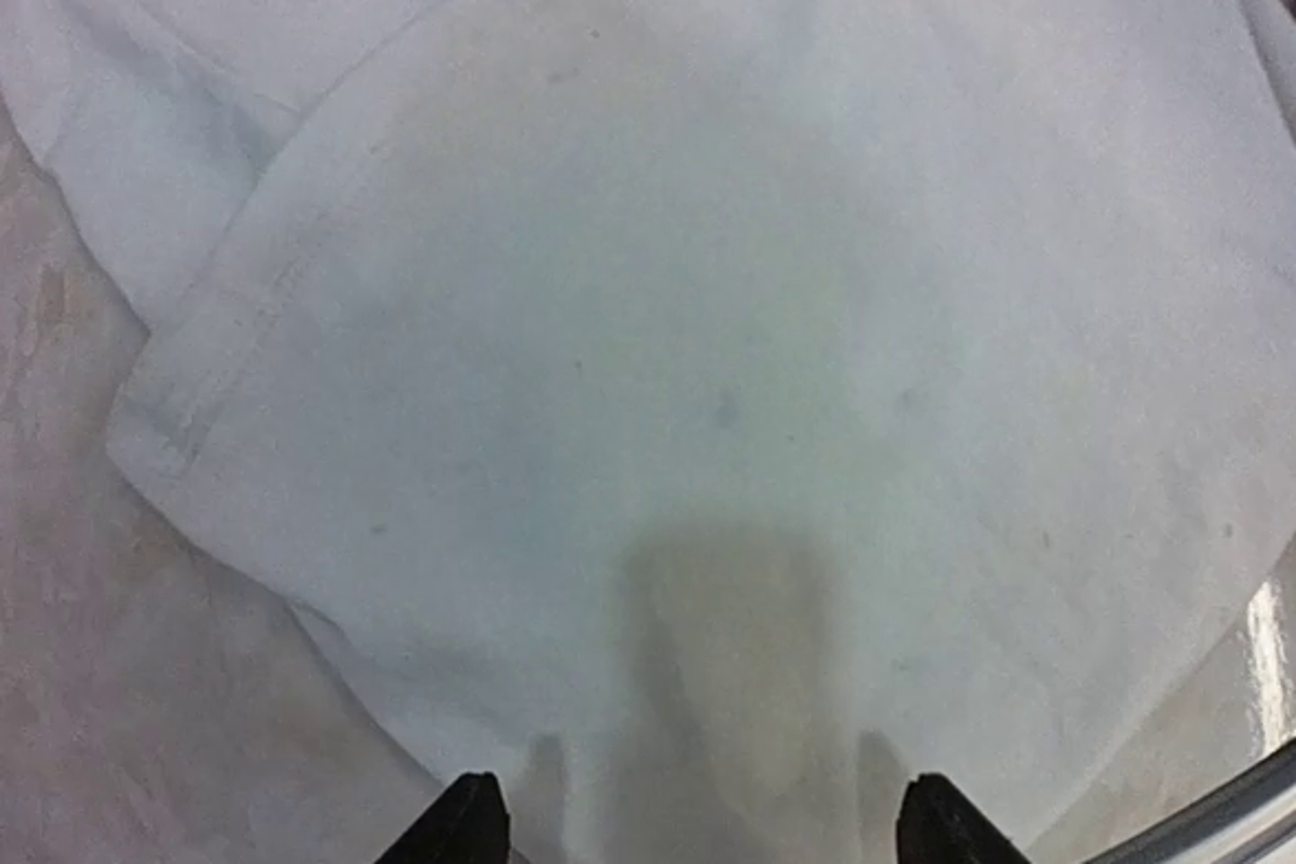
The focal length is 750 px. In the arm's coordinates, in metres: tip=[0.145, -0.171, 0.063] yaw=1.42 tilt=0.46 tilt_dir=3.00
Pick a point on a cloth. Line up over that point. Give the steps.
Cloth: at (781, 362)
Spot straight below the gripper: (703, 688)
Error right in the image ≈ 0.016 m
Error up in the image ≈ 0.068 m
Image right, in the arm's axes = (cos(yaw), sin(yaw)) = (cos(1.42), sin(1.42)) = (0.150, 0.989)
Image up, in the arm's axes = (-sin(yaw), cos(yaw)) = (-0.989, 0.150)
Move = error right · image right + error up · image up = 0.016 · (0.150, 0.989) + 0.068 · (-0.989, 0.150) = (-0.065, 0.026) m
New position = tip + move = (0.145, -0.171) + (-0.065, 0.026) = (0.080, -0.145) m
Length of the move = √((-0.065)² + 0.026²) = 0.070 m
Lined up already (within 0.02 m)? 0.070 ≥ 0.02, so no
